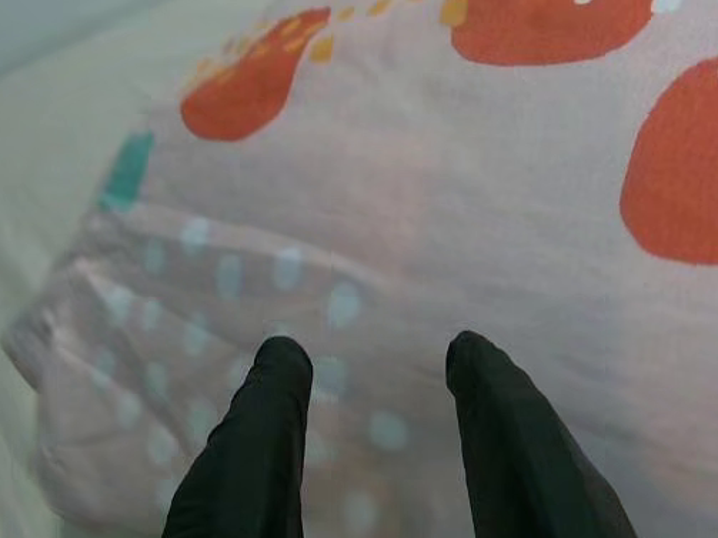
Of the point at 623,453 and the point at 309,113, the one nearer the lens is the point at 623,453.
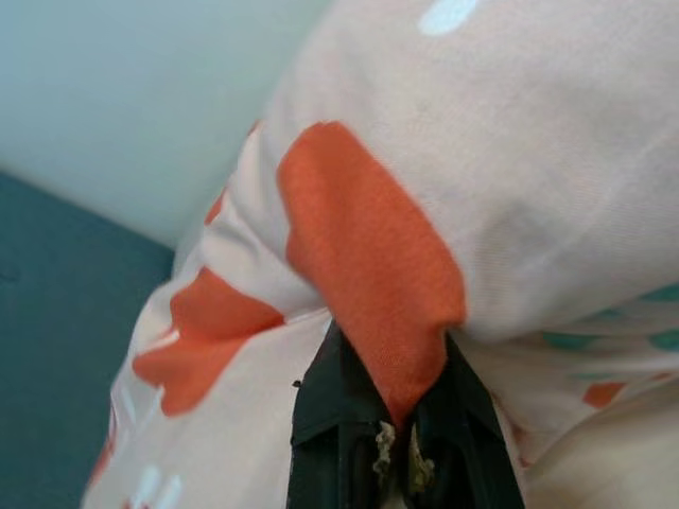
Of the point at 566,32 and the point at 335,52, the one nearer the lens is the point at 566,32.
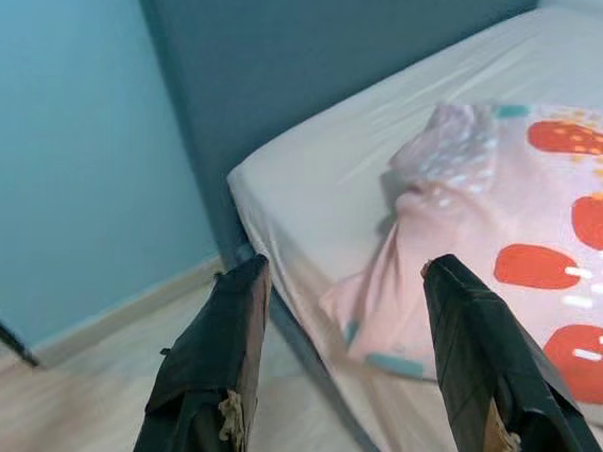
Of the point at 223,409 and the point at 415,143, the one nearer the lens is the point at 223,409.
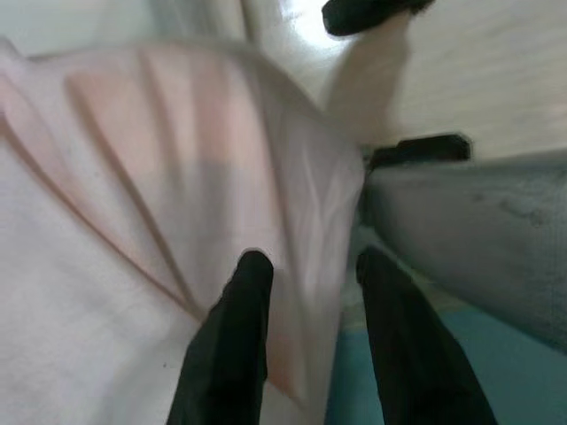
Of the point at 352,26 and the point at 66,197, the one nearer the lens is the point at 66,197.
